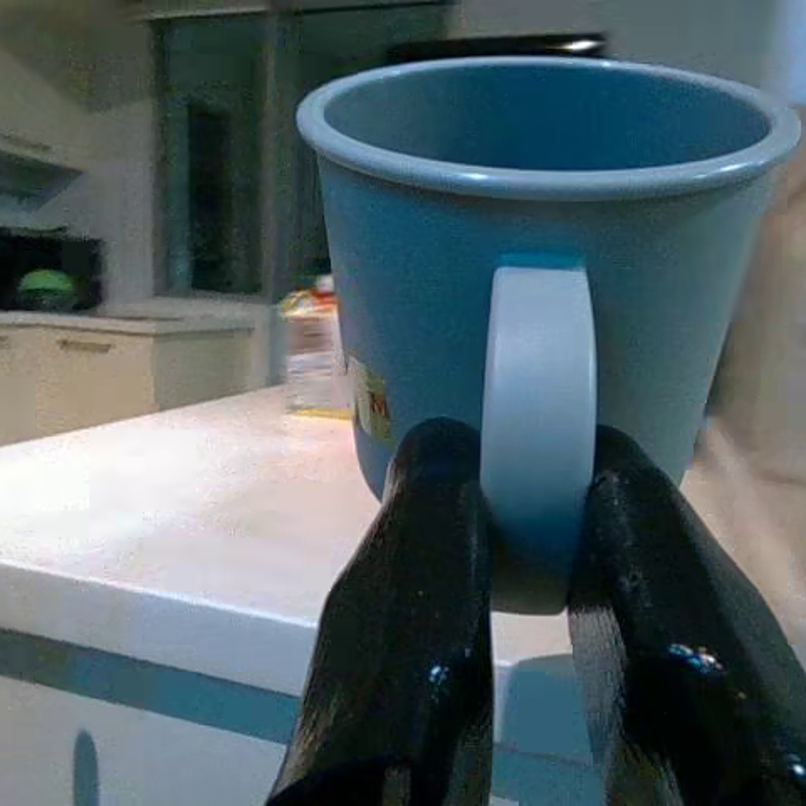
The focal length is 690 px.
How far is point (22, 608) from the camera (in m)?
0.333
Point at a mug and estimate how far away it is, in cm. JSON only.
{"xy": [541, 219], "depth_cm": 8.7}
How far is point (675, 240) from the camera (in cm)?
9.2
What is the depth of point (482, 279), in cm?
9.3
